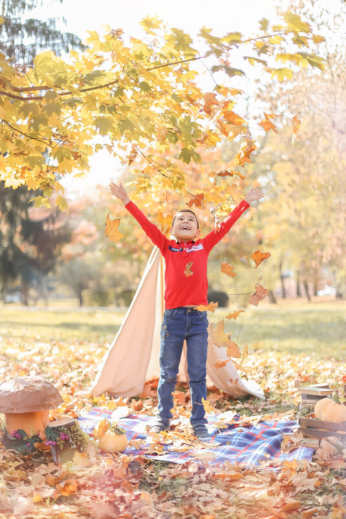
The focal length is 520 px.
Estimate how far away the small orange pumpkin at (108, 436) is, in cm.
415.6
